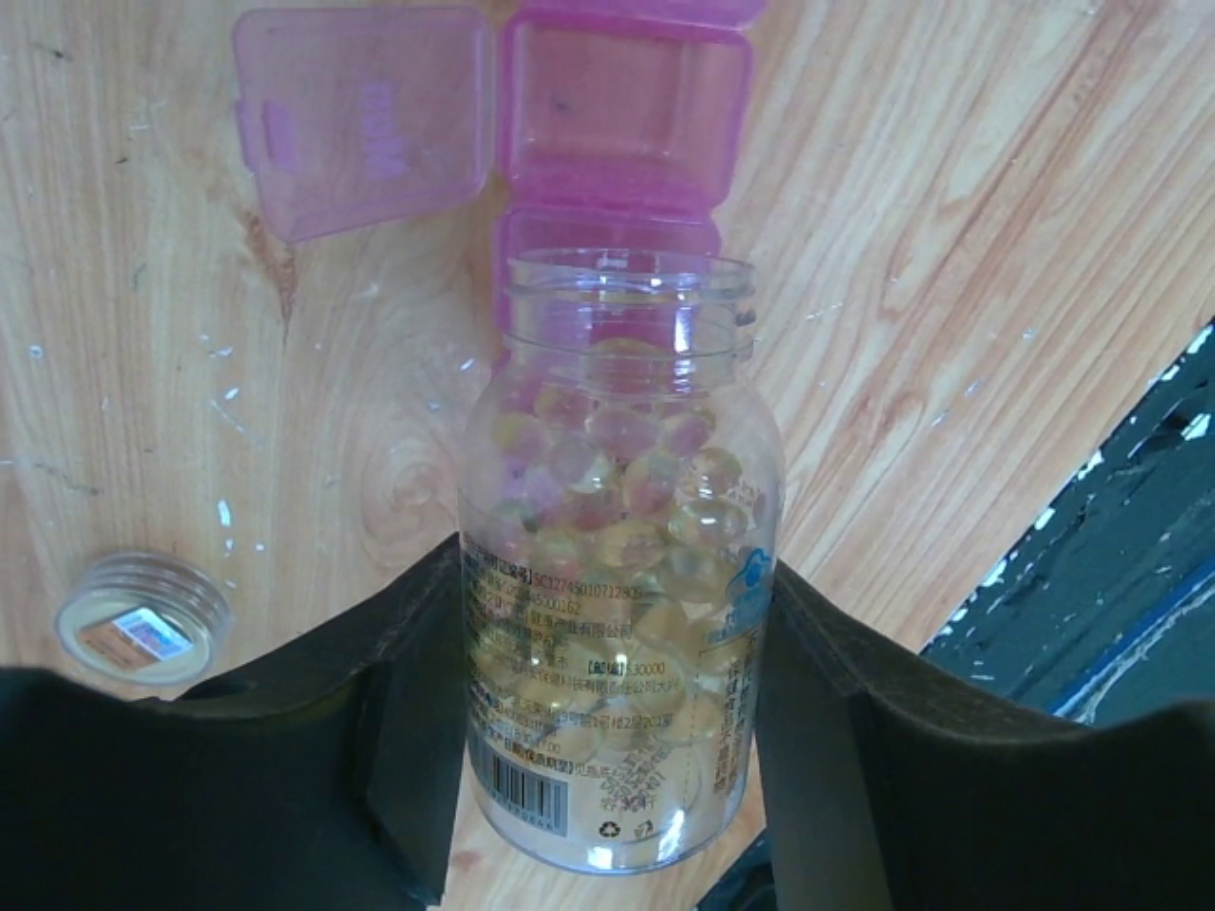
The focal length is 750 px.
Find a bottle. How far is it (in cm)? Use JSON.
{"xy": [621, 464], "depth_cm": 10.3}
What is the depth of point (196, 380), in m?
0.17
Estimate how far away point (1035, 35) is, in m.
0.13
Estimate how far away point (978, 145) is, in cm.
14.3
